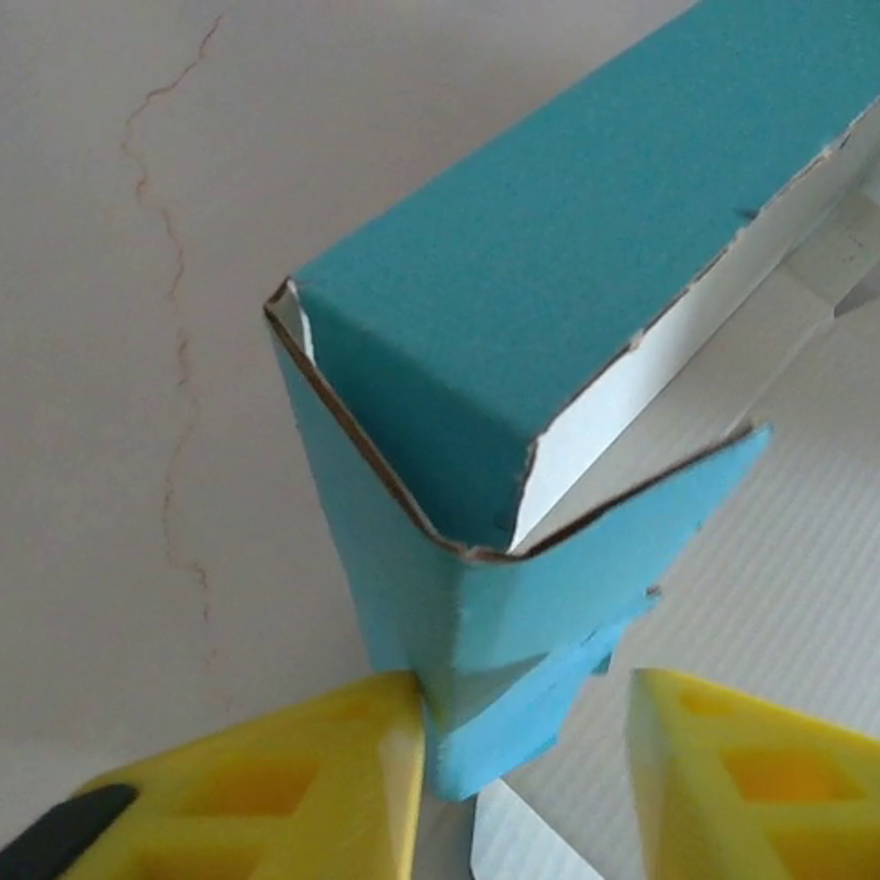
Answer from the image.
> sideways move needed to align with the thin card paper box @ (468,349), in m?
0.005 m to the left.
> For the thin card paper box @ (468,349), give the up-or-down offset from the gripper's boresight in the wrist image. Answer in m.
0.054 m up.
